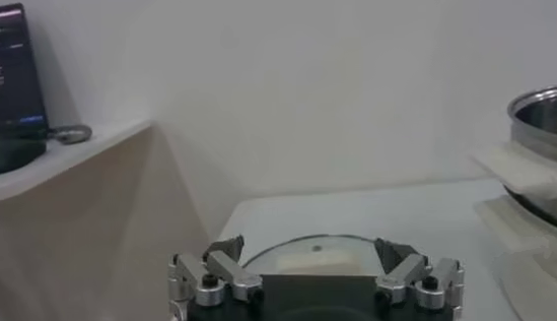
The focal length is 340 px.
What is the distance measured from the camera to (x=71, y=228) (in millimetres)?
842

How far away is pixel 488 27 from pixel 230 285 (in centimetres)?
60.1

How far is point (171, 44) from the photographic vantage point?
2.118 feet

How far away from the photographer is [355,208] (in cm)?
59.5

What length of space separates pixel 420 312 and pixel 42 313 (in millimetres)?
1168

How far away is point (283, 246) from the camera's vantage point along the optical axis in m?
0.521

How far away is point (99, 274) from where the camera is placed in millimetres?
878

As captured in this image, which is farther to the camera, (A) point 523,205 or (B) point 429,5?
(B) point 429,5

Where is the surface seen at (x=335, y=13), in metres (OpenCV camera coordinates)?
(0.099, -0.253, 0.576)

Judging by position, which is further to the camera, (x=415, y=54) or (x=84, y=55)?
(x=84, y=55)

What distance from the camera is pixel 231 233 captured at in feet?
1.944

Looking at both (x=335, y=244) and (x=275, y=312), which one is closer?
(x=275, y=312)

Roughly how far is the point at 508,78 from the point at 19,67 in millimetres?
926

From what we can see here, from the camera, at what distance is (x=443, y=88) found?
0.581 m

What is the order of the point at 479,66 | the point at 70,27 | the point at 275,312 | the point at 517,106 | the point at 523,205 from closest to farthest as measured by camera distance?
the point at 275,312
the point at 523,205
the point at 517,106
the point at 479,66
the point at 70,27

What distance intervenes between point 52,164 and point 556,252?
589 millimetres

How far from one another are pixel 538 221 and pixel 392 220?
0.290m

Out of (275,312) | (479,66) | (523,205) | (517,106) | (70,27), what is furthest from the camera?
(70,27)

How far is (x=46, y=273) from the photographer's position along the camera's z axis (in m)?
0.911

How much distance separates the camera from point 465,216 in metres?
0.512

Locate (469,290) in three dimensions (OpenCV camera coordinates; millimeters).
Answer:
(223, 151, 374)

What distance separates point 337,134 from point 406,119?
0.131m

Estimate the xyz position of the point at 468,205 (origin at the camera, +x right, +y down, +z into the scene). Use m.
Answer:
(0.318, 0.075, 0.541)
